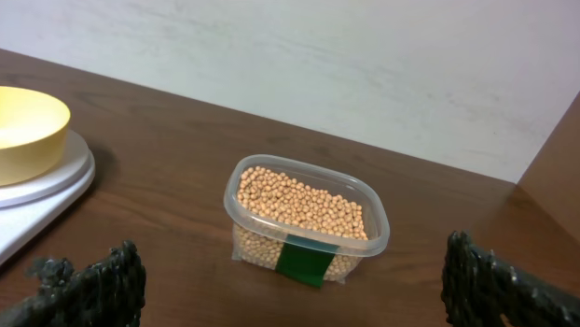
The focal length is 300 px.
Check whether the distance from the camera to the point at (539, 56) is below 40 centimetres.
no
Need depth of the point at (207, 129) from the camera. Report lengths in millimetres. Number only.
511
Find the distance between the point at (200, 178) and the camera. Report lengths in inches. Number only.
15.5
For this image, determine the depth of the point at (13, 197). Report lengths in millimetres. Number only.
250
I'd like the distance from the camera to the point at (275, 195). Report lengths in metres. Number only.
0.307
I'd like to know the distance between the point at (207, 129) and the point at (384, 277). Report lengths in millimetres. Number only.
354
